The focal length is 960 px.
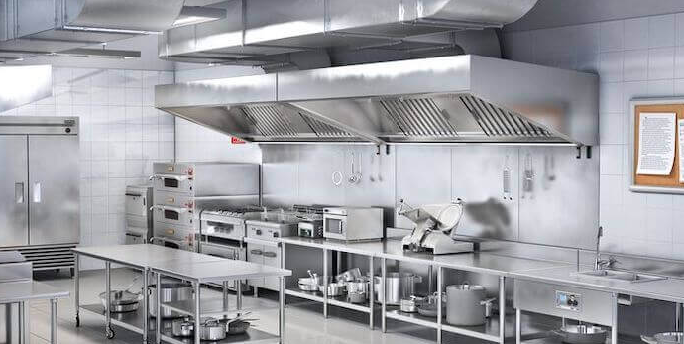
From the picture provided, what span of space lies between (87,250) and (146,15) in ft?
11.6

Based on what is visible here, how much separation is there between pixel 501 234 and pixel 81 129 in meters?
6.46

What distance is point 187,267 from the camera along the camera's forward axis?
7.23 meters

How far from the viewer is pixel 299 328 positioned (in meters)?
8.45

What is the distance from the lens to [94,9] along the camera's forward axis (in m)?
5.23

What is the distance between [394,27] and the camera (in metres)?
6.58

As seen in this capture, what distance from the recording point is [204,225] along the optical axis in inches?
430

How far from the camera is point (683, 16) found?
6.70 m

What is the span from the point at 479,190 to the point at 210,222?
3690mm

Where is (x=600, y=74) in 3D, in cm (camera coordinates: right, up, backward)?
(199, 75, -735)

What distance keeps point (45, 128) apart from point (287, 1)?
16.5 feet

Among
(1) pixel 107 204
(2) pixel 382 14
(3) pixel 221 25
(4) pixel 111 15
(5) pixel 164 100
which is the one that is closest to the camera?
(4) pixel 111 15

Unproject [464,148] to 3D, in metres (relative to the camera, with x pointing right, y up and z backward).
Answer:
(1.08, 0.21, -8.43)

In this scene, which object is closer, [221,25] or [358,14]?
[358,14]

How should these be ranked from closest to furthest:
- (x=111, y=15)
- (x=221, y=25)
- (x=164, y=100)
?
(x=111, y=15), (x=221, y=25), (x=164, y=100)

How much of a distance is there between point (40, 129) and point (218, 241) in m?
2.55

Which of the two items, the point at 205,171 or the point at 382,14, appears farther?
the point at 205,171

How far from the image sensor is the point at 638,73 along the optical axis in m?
7.03

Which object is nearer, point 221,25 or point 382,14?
point 382,14

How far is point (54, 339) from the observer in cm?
626

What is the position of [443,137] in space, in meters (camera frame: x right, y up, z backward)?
(0.89, 0.30, -8.36)

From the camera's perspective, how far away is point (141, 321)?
7.99 meters

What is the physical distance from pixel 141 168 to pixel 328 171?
3700 mm
